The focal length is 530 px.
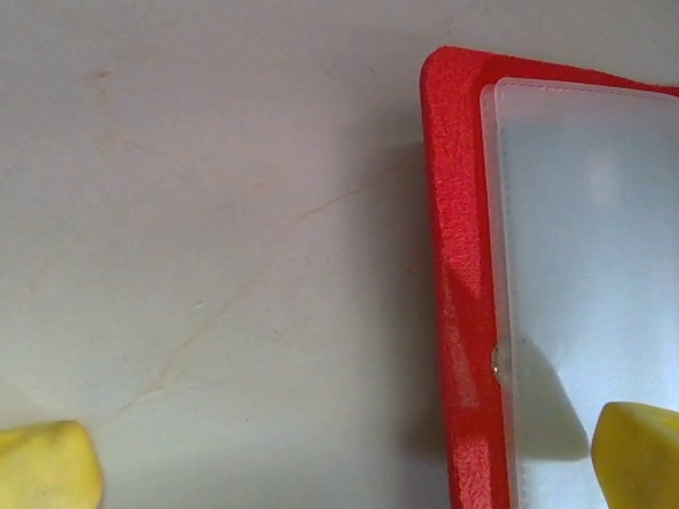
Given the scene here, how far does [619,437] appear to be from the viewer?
0.09 meters

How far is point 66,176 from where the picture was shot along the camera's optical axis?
90mm

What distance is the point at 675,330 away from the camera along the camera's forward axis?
111mm

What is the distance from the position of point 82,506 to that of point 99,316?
0.03 m

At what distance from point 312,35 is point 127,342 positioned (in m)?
0.07

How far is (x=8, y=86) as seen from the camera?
3.45 inches

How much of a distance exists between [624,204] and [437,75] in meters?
0.05

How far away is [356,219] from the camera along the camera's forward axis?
0.346ft

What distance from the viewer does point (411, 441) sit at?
0.11 metres

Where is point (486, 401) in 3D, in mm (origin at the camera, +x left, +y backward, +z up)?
(-24, -89, -24)

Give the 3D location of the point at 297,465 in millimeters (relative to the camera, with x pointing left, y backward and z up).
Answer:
(8, -101, -40)

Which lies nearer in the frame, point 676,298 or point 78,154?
point 78,154

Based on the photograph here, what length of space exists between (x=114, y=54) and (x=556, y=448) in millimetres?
106

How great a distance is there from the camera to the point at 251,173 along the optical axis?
0.10 m

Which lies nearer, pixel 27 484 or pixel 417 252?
pixel 27 484

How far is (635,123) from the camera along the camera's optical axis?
10.8cm

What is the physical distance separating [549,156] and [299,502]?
0.08 meters

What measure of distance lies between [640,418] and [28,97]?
0.375 ft

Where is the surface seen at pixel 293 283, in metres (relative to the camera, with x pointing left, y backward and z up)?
(0.009, -0.101, -0.005)

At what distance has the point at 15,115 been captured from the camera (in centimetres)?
8.8
